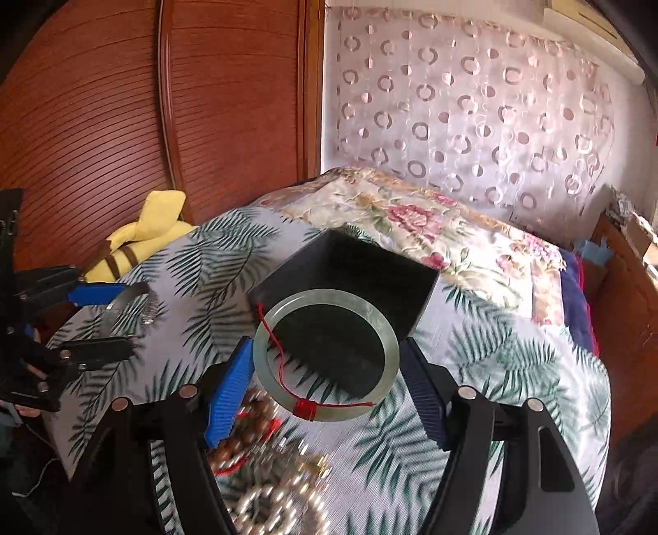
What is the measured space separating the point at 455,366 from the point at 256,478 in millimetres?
198

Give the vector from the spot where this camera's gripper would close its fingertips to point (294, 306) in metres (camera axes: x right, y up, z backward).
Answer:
(-0.019, 0.021, -0.002)

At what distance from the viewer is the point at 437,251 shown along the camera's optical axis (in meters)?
0.854

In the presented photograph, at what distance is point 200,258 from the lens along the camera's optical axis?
334mm

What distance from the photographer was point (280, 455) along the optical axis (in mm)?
141

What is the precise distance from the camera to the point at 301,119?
3.709ft

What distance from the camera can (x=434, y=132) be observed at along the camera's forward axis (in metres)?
1.574

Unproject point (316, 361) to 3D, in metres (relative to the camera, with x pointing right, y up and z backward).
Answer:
(-0.009, -0.066, -0.192)

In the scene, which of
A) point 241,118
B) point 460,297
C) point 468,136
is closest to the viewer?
point 460,297

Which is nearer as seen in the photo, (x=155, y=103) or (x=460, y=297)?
(x=460, y=297)

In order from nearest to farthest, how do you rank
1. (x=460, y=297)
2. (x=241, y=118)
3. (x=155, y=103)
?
(x=460, y=297) → (x=155, y=103) → (x=241, y=118)

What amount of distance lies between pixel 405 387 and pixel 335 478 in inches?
3.85

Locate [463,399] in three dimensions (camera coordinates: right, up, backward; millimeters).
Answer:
(46, -41, -69)

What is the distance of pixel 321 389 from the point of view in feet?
0.652

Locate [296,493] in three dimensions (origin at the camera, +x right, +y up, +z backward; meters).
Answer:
(-0.020, -0.141, -0.120)

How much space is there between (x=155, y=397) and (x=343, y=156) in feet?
7.633

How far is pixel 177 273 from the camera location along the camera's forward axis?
0.309 metres

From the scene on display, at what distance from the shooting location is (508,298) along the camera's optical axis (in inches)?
26.52

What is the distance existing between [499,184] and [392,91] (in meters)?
1.098

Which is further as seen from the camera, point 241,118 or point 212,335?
point 241,118

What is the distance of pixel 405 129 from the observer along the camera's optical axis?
1693 millimetres

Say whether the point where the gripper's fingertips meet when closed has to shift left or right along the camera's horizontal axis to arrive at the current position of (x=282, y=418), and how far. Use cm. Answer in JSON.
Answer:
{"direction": "left", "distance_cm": 3.7}

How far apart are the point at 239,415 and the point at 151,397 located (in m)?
0.101

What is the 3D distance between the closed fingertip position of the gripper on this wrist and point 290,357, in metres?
0.104

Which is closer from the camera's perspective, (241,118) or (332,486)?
(332,486)

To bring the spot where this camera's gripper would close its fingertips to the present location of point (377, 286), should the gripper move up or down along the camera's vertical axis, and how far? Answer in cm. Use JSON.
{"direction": "up", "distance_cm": 2.7}

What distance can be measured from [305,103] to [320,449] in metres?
1.386
